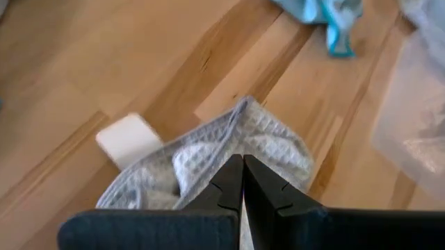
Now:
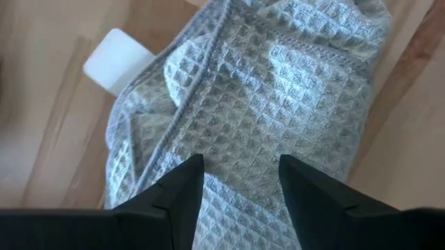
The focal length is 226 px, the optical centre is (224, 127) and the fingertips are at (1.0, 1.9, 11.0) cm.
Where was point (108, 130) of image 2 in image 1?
[103, 196]
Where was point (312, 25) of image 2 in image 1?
[275, 154]
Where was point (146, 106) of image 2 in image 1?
[151, 182]
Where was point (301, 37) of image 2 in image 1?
[269, 159]
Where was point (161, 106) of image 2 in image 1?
[164, 185]
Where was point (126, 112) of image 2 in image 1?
[132, 184]
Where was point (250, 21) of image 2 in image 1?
[241, 142]
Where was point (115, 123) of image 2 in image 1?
[115, 192]
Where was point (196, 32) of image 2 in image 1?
[198, 136]
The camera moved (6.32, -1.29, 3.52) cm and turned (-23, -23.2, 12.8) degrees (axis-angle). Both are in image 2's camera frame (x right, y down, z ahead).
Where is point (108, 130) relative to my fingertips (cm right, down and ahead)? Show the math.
Match in image 1: (103, 196)
Lens distortion: small
Without the rotation = (103, 196) rotated by (23, 23.2, -12.8) degrees = (213, 112)
Shift in x = 213 − 108 = 105 px
Pixels from centre = 213 − 224 = -11 px
Depth = (focal length × move right − pixels from centre × move ahead) / shift = (226 × 6.32 − (-11) × 3.52) / 105 = (1428.32 − (-38.72)) / 105 = 1467.04 / 105 = 14.0 cm
Right of the camera = (x − centre x) × depth / focal length = (108 − 224) × 14.0 / 226 = -7.2 cm
Down from the camera = (y − centre y) × depth / focal length = (130 − 127) × 14.0 / 226 = 0.2 cm
Offset = (right, down, depth) − fingertips = (-7.2, 0.2, 14.0) − (1.0, 1.9, 11.0) = (-8.2, -1.7, 3.0) cm
Between the fingers? no
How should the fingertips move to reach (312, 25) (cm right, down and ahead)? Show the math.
Match in image 1: (275, 154)
Lens distortion: small
Without the rotation = (275, 154) rotated by (23, 23.2, -12.8) degrees = (389, 28)
Shift in x = 389 − 312 = 77 px
Pixels from centre = 389 − 224 = 165 px
Depth = (focal length × move right − pixels from centre × move ahead) / shift = (226 × 6.32 − 165 × 3.52) / 77 = (1428.32 − 580.8) / 77 = 847.52 / 77 = 11.0 cm
Right of the camera = (x − centre x) × depth / focal length = (312 − 224) × 11.0 / 226 = 4.3 cm
Down from the camera = (y − centre y) × depth / focal length = (25 − 127) × 11.0 / 226 = -5.0 cm
Offset = (right, down, depth) − fingertips = (4.3, -5.0, 11.0) − (1.0, 1.9, 11.0) = (3.3, -6.9, 0.0) cm
Between the fingers? no
